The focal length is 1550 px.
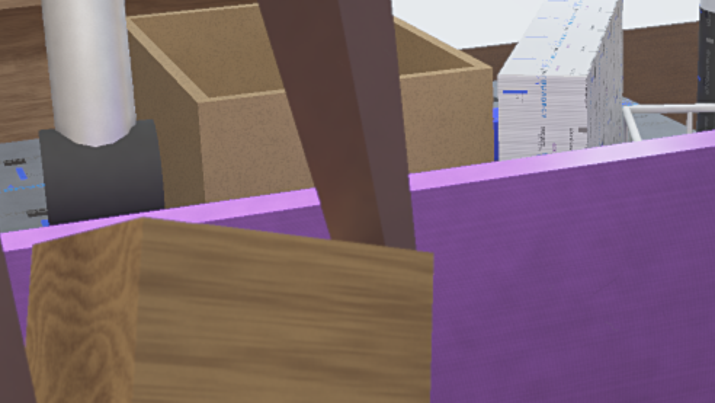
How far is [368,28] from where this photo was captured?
32.3 cm

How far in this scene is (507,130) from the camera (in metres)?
0.973

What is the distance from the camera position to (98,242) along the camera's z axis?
29.1 cm

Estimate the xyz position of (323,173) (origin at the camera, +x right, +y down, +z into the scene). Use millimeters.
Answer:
(-7, -6, 337)

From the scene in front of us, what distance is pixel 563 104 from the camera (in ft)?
3.147

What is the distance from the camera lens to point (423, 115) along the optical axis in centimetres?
102.4

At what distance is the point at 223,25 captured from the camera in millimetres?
1266

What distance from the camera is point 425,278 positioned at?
31.0 cm

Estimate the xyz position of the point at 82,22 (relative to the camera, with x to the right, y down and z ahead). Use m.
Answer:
(-0.134, -0.087, 0.756)

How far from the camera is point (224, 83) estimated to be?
1.280m

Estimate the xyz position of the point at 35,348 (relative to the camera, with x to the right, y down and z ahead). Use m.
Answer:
(-0.064, 0.029, 0.310)

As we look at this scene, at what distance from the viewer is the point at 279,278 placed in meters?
0.291
